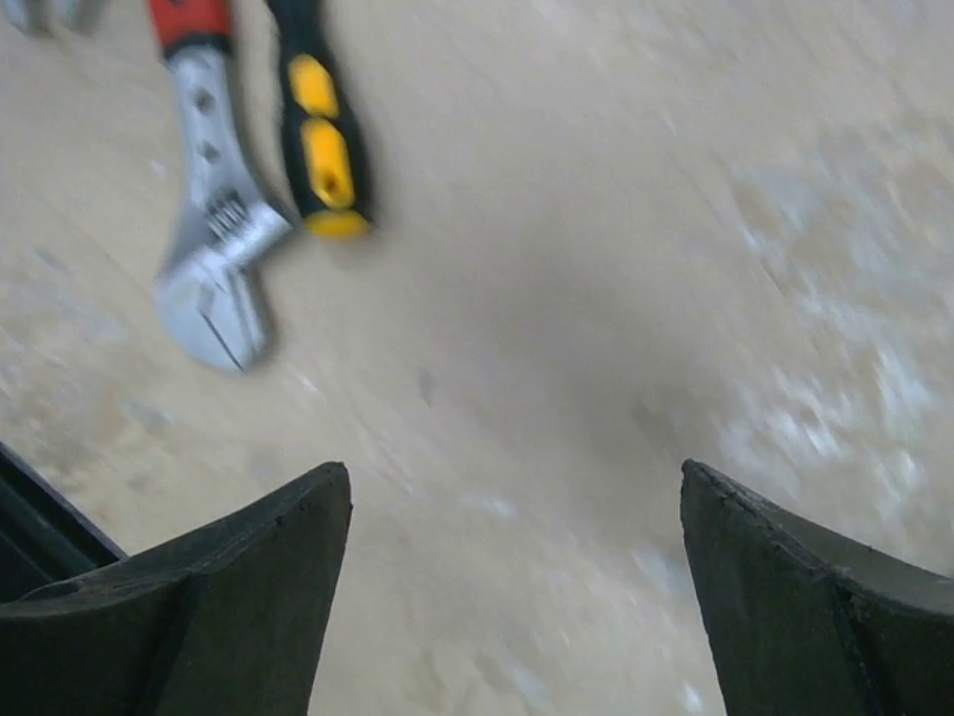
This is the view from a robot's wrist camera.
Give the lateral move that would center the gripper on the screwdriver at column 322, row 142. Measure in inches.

left 2.6

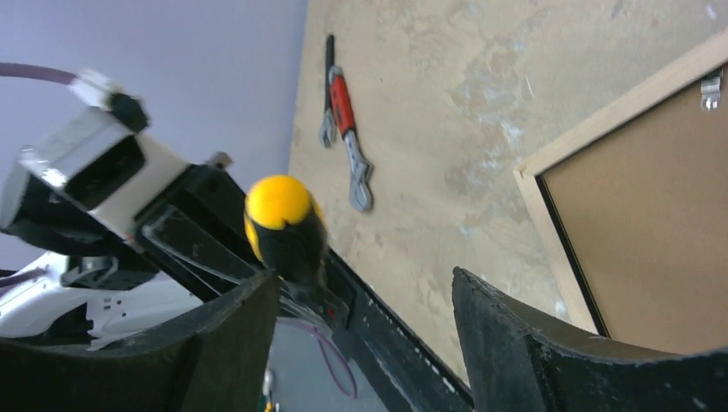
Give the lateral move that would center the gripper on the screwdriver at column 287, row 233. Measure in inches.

left 1.0

